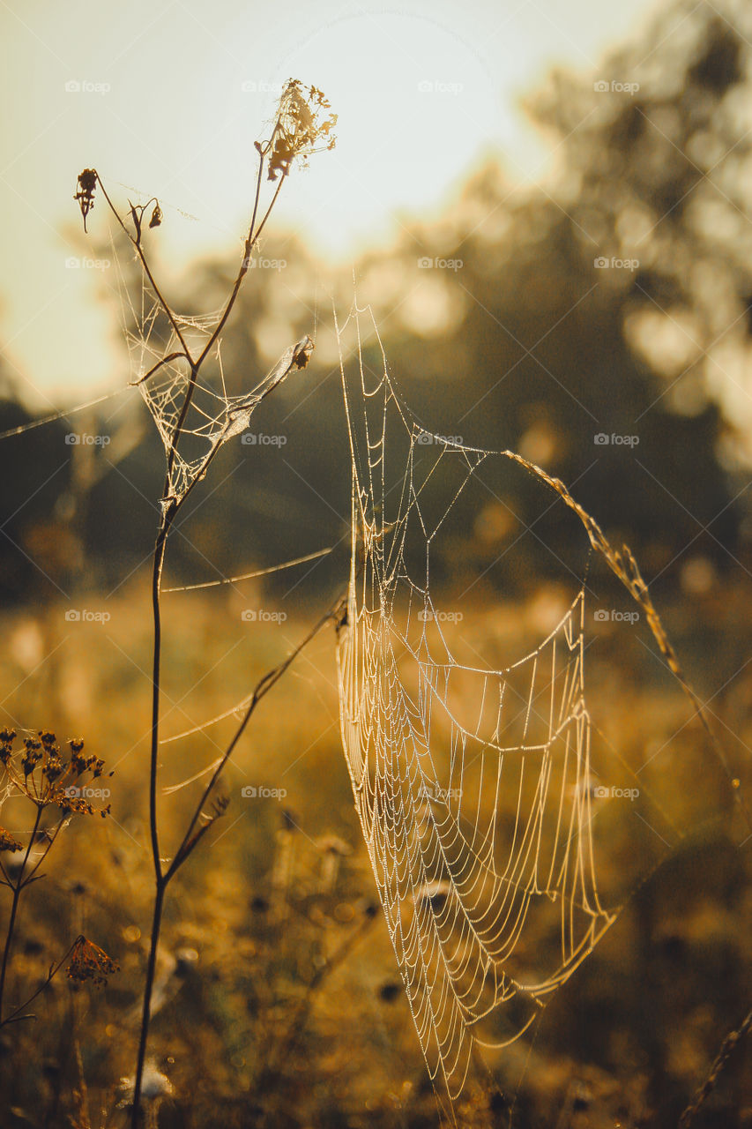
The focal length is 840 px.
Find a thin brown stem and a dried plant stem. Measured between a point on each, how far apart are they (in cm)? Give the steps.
Thin brown stem: at (240, 730), depth ~ 33.3 cm
Dried plant stem: at (160, 561), depth ~ 32.4 cm
Difference in the image plane ~ 7.3 cm
Depth difference = 33.3 - 32.4 = 0.9 cm
Straight-line distance = sqrt(difference in the image plane**2 + depth difference**2) = sqrt(7.3**2 + 0.9**2) = 7.4 cm
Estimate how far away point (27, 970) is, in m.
0.489
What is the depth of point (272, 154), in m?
0.316
